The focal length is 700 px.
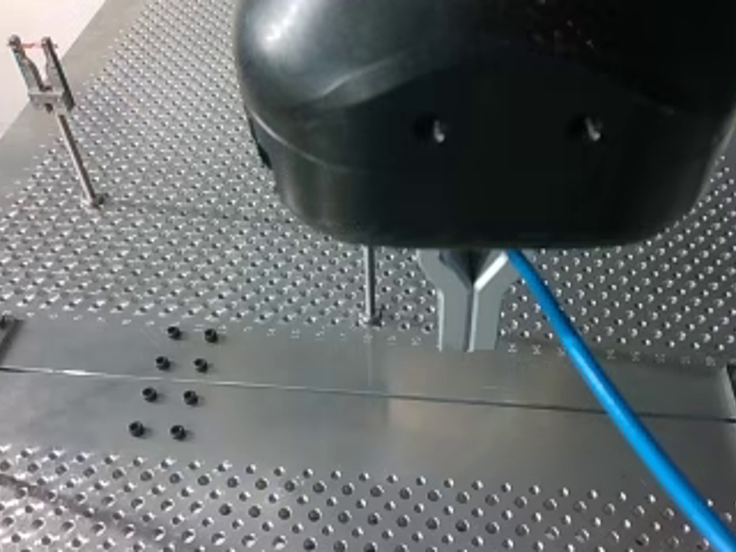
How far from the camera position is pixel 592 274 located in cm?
61.9

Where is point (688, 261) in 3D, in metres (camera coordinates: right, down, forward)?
(0.295, -0.014, 0.629)

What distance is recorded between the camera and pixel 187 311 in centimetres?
59.9

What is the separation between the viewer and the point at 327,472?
49.2 centimetres

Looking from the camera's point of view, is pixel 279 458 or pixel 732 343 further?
pixel 732 343

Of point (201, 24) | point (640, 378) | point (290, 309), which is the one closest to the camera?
point (640, 378)

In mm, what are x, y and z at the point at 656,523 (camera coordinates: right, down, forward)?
(195, 167, 460)

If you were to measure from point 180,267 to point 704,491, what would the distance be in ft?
1.51

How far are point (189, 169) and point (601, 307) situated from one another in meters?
0.43

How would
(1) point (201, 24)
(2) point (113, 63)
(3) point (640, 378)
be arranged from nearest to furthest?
(3) point (640, 378) < (2) point (113, 63) < (1) point (201, 24)

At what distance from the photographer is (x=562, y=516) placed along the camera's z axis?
1.524 ft

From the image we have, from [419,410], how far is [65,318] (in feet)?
0.99

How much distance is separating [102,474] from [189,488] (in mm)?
62

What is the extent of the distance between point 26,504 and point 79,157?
12.63 inches

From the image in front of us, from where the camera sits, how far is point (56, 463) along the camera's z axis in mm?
504

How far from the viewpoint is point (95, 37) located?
0.91 meters

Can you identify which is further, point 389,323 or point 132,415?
point 389,323

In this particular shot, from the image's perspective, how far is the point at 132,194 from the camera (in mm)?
705

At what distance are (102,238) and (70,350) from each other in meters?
0.13

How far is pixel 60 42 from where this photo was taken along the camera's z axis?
942 millimetres

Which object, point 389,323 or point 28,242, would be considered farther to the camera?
point 28,242

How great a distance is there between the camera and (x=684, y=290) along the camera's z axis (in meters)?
0.60

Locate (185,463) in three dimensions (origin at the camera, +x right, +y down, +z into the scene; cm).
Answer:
(-12.8, 13.2, 50.1)
